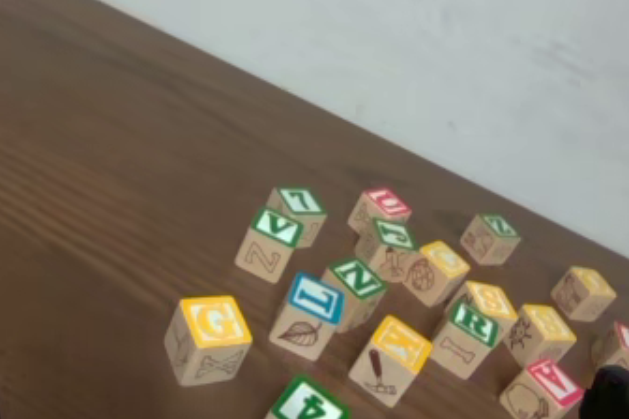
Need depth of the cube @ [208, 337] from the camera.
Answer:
~28.3 centimetres.
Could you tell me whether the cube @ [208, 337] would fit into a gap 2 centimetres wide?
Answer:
No.
